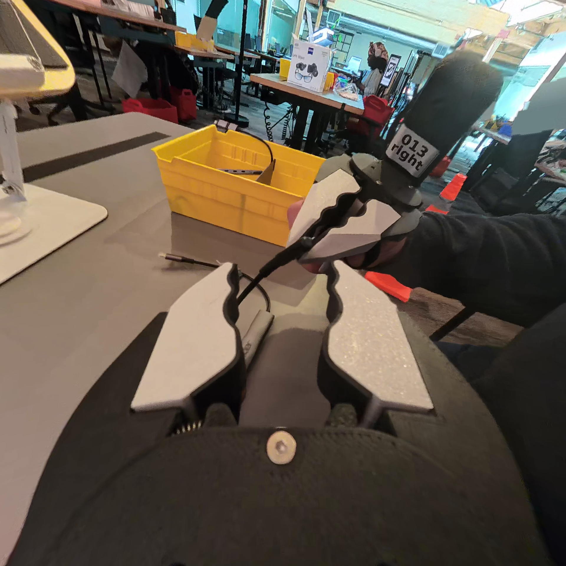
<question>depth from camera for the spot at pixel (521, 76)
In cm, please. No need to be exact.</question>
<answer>430</answer>
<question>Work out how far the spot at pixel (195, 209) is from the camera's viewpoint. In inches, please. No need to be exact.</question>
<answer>16</answer>
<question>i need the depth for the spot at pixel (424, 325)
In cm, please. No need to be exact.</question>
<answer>136</answer>
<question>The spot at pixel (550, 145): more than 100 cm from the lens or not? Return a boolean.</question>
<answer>True</answer>
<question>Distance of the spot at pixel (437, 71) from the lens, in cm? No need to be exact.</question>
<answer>16</answer>
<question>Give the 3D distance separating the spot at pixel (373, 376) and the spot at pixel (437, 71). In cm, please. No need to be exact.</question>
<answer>21</answer>
